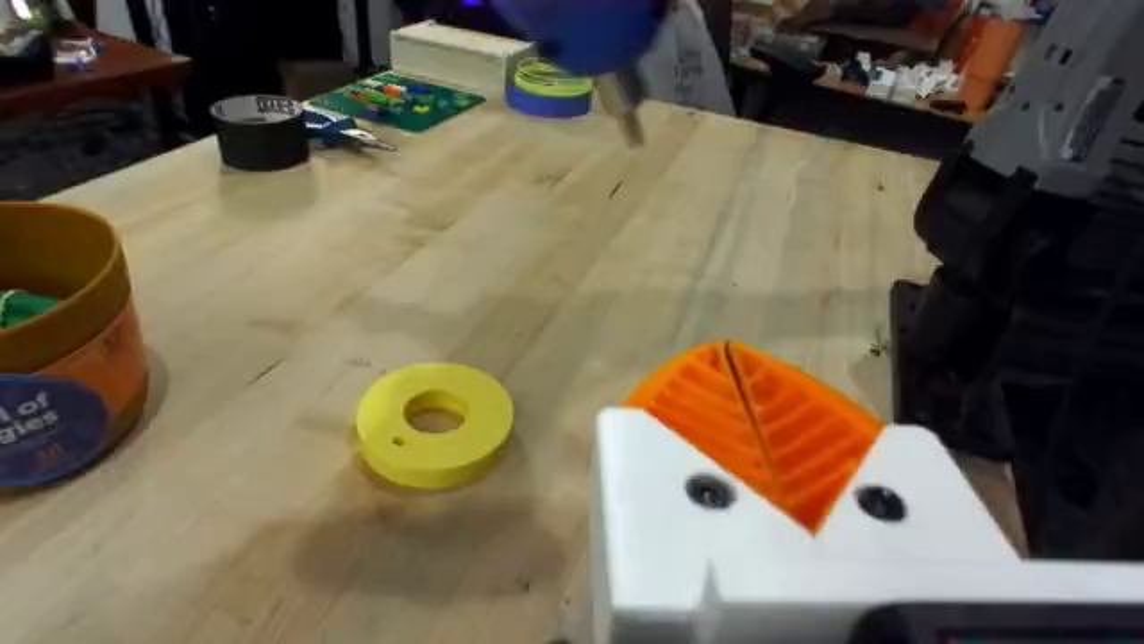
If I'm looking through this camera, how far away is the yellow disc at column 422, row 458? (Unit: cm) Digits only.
34.5
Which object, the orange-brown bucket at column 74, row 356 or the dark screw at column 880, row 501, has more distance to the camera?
orange-brown bucket
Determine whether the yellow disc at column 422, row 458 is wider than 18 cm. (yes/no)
No.
